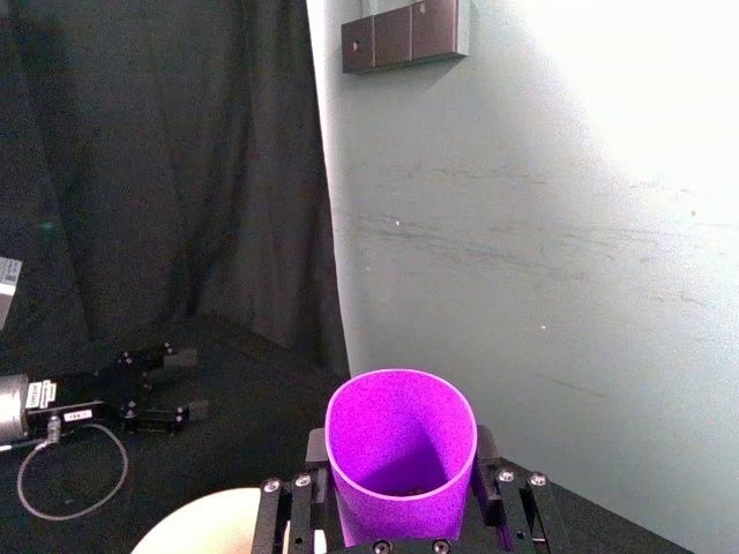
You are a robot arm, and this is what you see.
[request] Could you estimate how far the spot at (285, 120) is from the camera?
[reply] 93.9 cm
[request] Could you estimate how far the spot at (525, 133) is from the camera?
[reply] 69.9 cm
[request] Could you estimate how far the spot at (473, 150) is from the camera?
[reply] 76.6 cm
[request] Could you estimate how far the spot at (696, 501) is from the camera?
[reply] 64.3 cm
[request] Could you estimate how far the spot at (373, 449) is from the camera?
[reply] 17.1 cm
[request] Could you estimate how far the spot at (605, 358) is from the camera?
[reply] 68.8 cm
